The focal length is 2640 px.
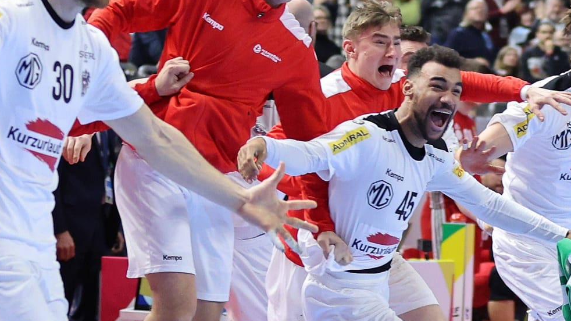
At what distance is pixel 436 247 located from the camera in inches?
822

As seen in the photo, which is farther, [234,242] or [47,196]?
[234,242]

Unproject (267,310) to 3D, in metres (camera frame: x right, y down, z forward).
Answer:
(-0.10, 0.81, 14.30)

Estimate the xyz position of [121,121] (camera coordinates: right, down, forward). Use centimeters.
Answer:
(-61, -14, 975)

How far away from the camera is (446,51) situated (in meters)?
11.8

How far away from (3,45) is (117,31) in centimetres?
432

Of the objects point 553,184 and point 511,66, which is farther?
point 511,66

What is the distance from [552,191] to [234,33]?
2.18 metres

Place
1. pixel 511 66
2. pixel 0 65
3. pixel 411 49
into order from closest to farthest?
pixel 0 65, pixel 411 49, pixel 511 66

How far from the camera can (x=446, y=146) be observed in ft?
42.3

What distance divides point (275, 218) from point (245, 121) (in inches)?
160

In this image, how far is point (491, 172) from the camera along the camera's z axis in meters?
15.1

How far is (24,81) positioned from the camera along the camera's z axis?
8.86 metres

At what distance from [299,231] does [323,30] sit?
13746 millimetres

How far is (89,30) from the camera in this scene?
9602 millimetres

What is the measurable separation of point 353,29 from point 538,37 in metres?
18.2

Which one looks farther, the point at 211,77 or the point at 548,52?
the point at 548,52

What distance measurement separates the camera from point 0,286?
876 cm

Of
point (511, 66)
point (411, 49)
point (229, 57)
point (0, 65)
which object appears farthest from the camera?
point (511, 66)

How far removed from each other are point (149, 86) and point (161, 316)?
1.16 meters

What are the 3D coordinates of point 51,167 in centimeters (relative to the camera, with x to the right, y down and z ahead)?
(-82, 2, 923)

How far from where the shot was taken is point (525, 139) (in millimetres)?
14032

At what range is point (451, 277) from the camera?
67.6 ft
